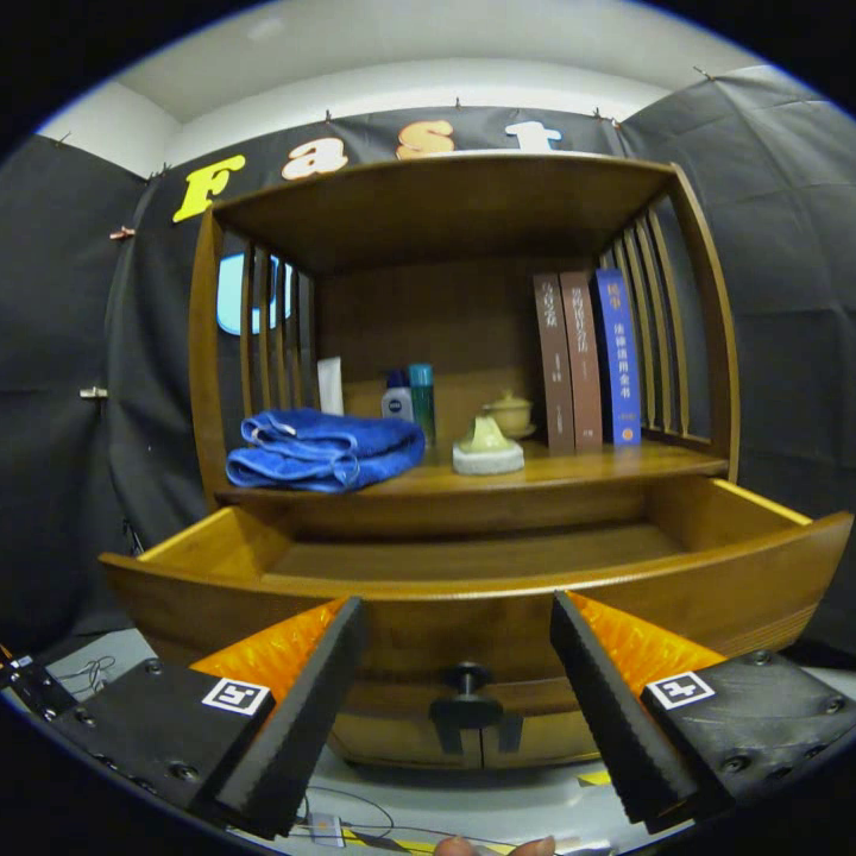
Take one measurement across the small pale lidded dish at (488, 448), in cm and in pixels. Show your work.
Physical span ≈ 6.5 cm
Edges: (454, 443), (516, 443)
Span in the image = 516 − 454 = 62 px
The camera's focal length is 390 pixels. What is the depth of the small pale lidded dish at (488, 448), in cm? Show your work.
Depth = focal length × physical span ÷ span in the image = 390 × 6.5 ÷ 62 = 40.9 cm
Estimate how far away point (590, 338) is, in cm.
48.4
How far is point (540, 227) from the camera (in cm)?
48.7
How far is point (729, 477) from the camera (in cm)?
31.0
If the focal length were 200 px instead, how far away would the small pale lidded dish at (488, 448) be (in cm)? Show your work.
Depth = focal length × physical span ÷ span in the image = 200 × 6.5 ÷ 62 = 21.0 cm
